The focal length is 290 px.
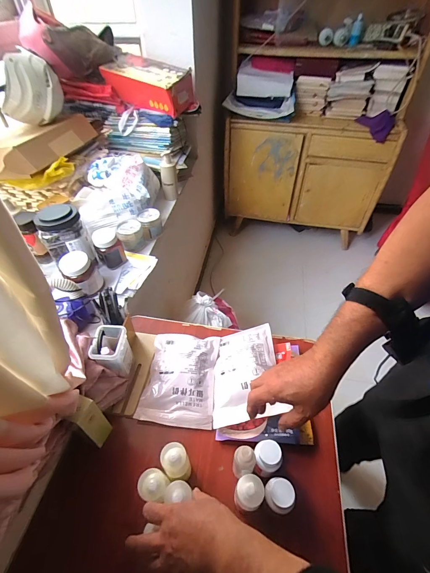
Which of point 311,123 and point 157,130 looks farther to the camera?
point 311,123

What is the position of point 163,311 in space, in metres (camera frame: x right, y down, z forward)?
(-0.411, 0.201, 2.262)

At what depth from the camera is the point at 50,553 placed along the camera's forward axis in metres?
0.543

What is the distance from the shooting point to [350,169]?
1787 mm

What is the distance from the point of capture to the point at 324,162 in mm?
1746

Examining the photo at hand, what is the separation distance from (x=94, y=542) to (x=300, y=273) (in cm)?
201.8

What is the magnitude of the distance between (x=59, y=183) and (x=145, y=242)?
34.2 centimetres

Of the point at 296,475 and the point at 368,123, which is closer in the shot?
the point at 296,475

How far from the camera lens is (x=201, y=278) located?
226.7cm

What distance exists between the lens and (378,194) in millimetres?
1862

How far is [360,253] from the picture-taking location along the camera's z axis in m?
2.200

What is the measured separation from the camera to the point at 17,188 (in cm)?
99.5

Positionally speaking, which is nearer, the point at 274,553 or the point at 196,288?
the point at 274,553

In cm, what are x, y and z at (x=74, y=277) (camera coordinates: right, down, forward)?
(-36.2, -2.4, 73.6)

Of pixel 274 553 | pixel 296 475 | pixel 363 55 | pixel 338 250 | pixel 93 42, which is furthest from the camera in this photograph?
pixel 338 250

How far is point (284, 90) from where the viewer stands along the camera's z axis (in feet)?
5.366

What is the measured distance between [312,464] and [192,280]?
176.2 centimetres

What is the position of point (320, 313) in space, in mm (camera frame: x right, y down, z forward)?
(834, 211, 2265)

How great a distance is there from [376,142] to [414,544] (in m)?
1.736

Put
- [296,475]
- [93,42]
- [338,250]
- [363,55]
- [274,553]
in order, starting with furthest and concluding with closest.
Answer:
[338,250], [363,55], [93,42], [296,475], [274,553]

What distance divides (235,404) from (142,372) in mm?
239

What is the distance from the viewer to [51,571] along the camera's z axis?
526 millimetres

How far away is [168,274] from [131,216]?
1.150 meters
